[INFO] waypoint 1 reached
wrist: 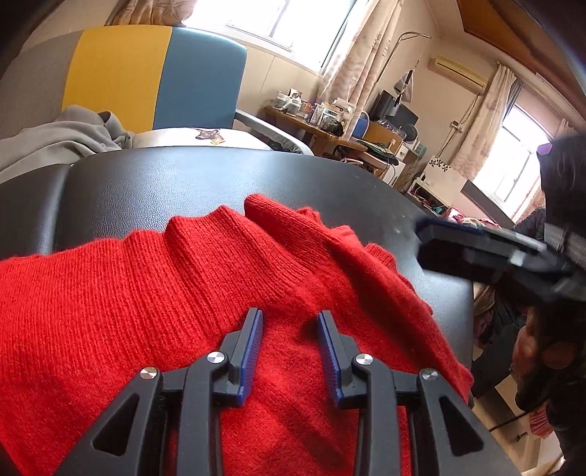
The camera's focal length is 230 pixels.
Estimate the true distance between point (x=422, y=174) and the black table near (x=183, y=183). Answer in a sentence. The distance from point (x=422, y=174) to the black table near (x=183, y=183) is 113.0 inches.
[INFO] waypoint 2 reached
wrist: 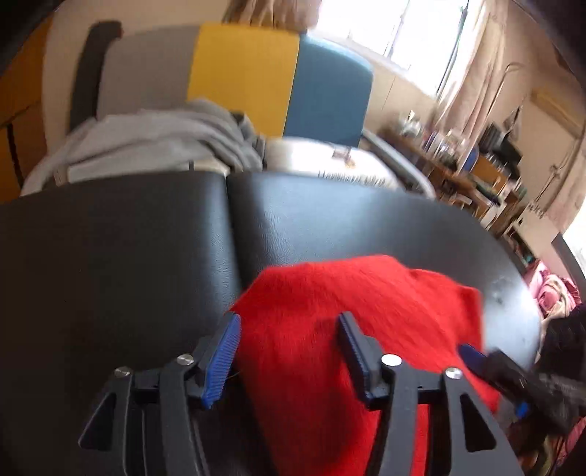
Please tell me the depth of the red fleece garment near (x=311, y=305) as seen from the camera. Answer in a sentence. The distance between the lens and the red fleece garment near (x=311, y=305) is 5.1 inches.
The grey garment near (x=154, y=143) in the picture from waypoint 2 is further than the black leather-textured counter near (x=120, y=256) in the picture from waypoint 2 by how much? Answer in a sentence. Relative to the black leather-textured counter near (x=120, y=256) in the picture from waypoint 2, the grey garment near (x=154, y=143) in the picture from waypoint 2 is further back by 10.2 inches.
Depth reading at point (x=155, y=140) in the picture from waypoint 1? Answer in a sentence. The camera depth at point (x=155, y=140) in the picture from waypoint 1 is 20.7 inches.
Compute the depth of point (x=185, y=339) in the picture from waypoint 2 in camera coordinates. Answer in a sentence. Measured from the camera, point (x=185, y=339) in the picture from waypoint 2 is 5.8 inches away.
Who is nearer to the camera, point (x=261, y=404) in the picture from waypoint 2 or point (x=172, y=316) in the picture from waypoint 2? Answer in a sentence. Out of point (x=261, y=404) in the picture from waypoint 2 and point (x=172, y=316) in the picture from waypoint 2, closest to the camera is point (x=261, y=404) in the picture from waypoint 2.
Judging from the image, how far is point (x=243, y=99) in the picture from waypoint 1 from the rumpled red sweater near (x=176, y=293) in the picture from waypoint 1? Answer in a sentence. The Euclidean distance from point (x=243, y=99) in the picture from waypoint 1 to the rumpled red sweater near (x=176, y=293) in the picture from waypoint 1 measures 52.8 inches.
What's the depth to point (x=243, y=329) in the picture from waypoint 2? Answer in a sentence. Point (x=243, y=329) in the picture from waypoint 2 lies at roughly 5.1 inches from the camera.
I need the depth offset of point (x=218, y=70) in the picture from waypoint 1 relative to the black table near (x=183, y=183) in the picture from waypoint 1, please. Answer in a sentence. The difference in camera distance, point (x=218, y=70) in the picture from waypoint 1 minus the black table near (x=183, y=183) in the picture from waypoint 1, is 15.5 inches.
